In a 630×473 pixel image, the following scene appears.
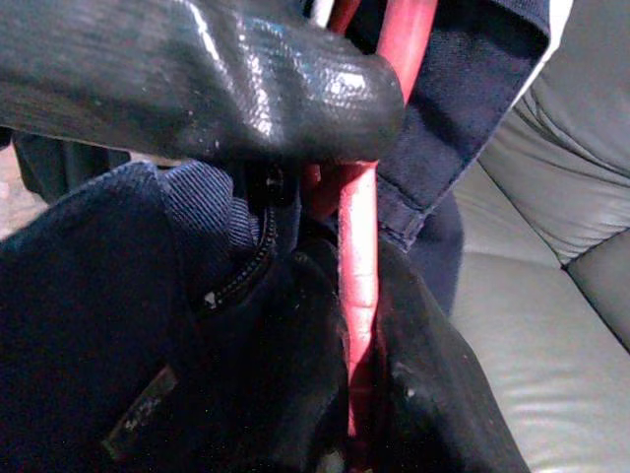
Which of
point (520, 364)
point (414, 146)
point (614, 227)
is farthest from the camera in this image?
point (614, 227)

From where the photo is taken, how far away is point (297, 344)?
6.0 centimetres

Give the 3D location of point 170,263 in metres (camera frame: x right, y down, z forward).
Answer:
(-0.029, 0.006, 0.080)

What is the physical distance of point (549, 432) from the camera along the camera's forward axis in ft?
1.535

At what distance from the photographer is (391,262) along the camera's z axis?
76 mm

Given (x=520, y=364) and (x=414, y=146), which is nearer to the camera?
(x=414, y=146)

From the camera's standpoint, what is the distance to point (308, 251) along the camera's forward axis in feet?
0.287

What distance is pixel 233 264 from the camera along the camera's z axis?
9.7cm

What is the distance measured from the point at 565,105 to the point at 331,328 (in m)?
0.948

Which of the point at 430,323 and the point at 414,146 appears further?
the point at 414,146

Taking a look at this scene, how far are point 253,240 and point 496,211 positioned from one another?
32.68 inches

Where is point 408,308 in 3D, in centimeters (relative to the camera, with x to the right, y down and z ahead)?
(1.5, 1.3, 6.5)

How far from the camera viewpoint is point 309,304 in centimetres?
6.6

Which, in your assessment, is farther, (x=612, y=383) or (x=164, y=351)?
(x=612, y=383)

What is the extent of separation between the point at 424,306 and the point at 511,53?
0.071 meters

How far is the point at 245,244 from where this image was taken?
98mm

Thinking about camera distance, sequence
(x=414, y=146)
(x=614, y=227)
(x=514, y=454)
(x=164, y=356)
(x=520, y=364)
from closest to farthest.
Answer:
(x=514, y=454), (x=164, y=356), (x=414, y=146), (x=520, y=364), (x=614, y=227)

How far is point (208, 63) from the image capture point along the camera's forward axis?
0.181 ft

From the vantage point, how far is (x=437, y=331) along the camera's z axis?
0.206 feet

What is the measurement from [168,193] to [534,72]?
91 millimetres

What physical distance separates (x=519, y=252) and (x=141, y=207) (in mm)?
805

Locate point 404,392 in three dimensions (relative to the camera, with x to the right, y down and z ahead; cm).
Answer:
(1.2, 2.2, 5.6)

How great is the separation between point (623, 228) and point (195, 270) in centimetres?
87.9
